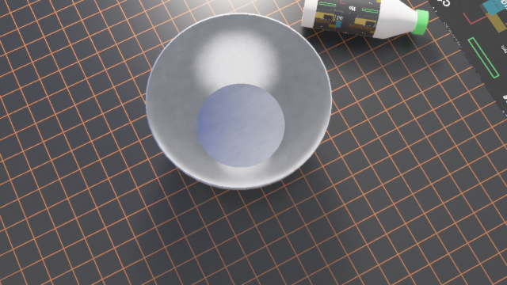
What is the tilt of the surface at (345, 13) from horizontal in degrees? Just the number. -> 35
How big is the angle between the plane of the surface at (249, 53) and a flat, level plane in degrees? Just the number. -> 61
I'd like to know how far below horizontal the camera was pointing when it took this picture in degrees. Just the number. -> 75
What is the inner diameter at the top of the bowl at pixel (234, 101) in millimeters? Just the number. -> 196
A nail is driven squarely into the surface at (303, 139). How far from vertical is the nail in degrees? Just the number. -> 62
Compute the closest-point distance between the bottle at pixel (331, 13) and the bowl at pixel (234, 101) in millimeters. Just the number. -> 65
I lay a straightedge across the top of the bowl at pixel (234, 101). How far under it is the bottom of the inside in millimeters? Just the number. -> 100
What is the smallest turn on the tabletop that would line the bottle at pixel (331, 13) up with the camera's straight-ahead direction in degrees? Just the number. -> 81
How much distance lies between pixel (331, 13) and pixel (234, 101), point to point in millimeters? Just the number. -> 162
